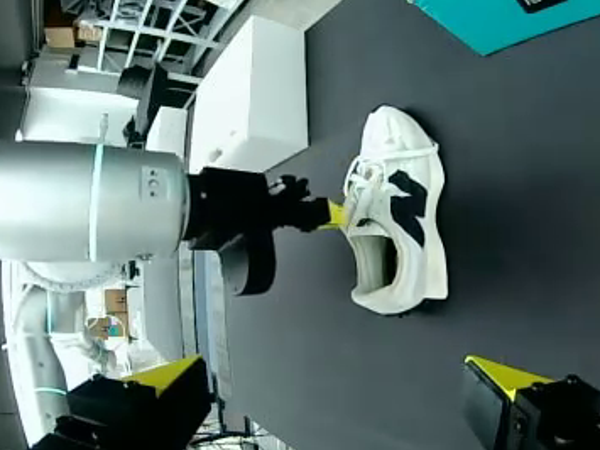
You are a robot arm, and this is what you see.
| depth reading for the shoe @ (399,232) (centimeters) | 41 |
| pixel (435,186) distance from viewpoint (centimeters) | 44 |
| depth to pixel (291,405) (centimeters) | 73 |
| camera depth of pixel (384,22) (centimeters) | 55 |
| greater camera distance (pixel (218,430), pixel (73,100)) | pixel (73,100) |
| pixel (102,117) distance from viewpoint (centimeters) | 369 |
